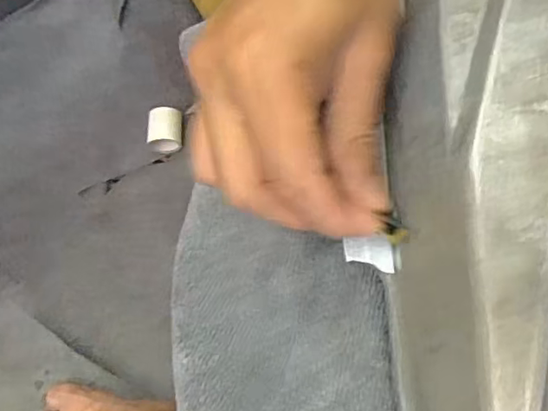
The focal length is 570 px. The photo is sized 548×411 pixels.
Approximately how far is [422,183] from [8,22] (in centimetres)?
91.7

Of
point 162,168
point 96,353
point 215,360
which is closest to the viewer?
point 215,360

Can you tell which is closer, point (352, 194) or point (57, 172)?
point (352, 194)

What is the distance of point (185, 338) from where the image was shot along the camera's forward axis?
264 millimetres

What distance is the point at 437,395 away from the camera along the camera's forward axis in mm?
196

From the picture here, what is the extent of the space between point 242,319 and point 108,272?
0.513 m

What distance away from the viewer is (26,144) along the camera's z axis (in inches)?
32.93

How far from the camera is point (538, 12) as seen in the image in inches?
7.60

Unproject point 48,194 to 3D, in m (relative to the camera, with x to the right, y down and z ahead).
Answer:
(-0.318, -0.016, 0.799)

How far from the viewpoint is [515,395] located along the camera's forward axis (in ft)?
0.558

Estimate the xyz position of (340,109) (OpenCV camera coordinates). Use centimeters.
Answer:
(2.4, -3.5, 20.7)

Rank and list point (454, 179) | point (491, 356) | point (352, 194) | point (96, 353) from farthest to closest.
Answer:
point (96, 353) → point (352, 194) → point (454, 179) → point (491, 356)

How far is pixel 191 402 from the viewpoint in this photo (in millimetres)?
241

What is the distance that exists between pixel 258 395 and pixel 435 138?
0.129 meters

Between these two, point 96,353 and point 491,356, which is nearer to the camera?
point 491,356

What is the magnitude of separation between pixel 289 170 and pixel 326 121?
28 mm

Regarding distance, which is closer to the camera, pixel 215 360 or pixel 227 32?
pixel 227 32

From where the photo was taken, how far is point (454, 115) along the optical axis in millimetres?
201

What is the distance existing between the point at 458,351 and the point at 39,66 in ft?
2.841

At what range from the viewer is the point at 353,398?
0.226 metres

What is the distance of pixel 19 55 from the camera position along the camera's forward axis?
89.9cm

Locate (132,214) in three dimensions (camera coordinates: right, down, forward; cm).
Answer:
(-19.4, 1.2, 77.3)

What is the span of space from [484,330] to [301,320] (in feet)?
0.337
